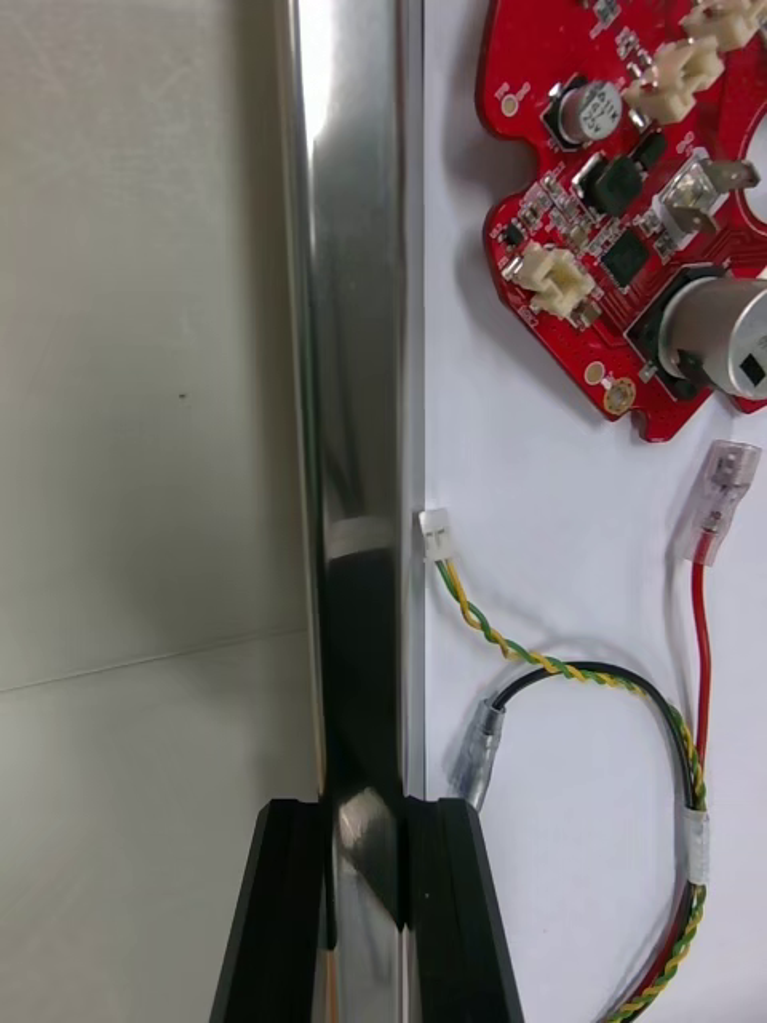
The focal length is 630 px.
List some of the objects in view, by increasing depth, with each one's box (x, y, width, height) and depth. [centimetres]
1. red circuit board: [476, 0, 291, 441]; 9.4 cm
2. twisted wire harness: [422, 441, 339, 582]; 12.7 cm

